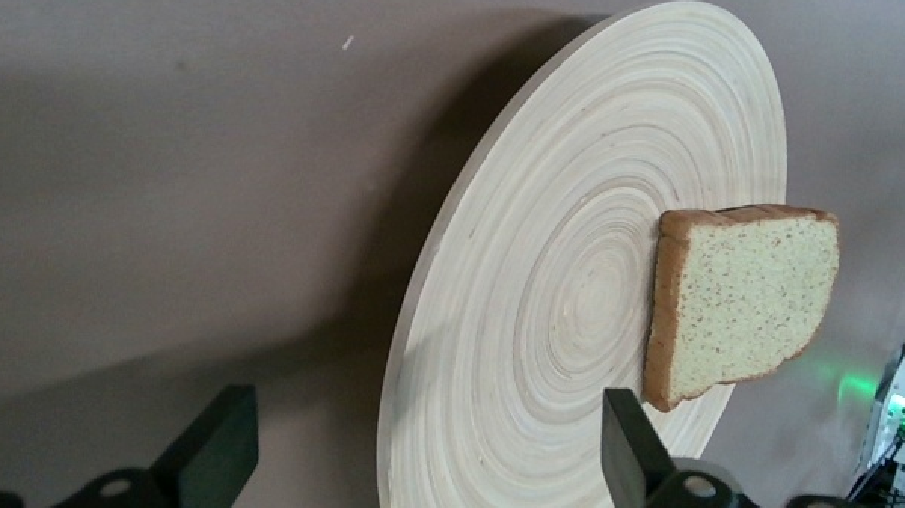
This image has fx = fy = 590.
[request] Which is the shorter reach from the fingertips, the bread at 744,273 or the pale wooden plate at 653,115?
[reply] pale wooden plate
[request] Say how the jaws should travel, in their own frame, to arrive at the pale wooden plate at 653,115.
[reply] right by 3.8 inches, up by 3.2 inches, forward by 4.7 inches
